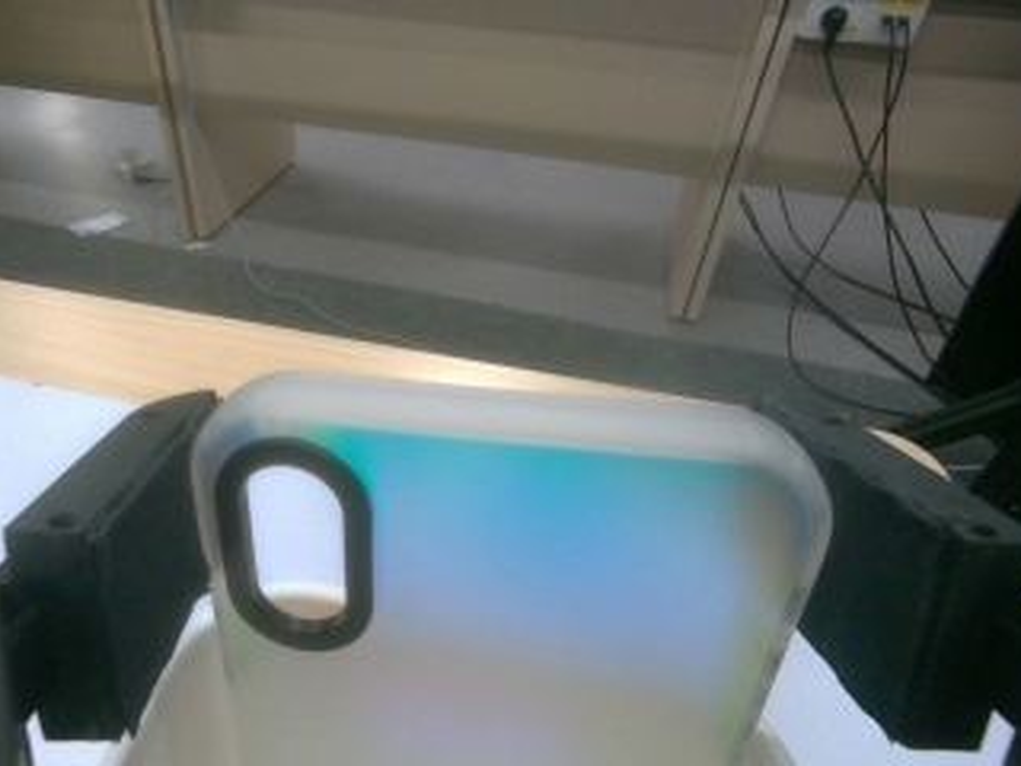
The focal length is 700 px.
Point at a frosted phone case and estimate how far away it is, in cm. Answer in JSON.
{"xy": [585, 534], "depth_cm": 7.7}
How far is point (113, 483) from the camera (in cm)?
7.5
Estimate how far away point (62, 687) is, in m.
0.073
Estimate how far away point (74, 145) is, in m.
2.185
